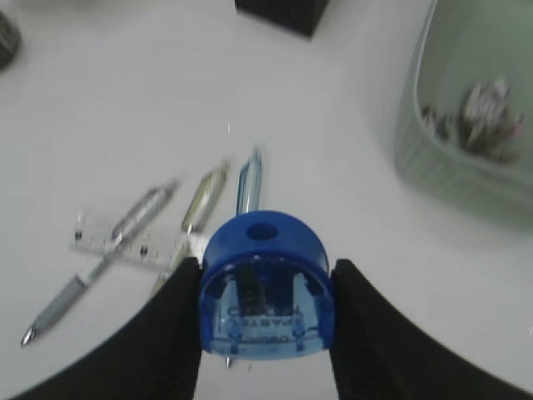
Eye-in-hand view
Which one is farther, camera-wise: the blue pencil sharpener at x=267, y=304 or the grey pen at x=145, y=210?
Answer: grey pen
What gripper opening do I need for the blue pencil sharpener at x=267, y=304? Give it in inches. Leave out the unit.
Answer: 1.2
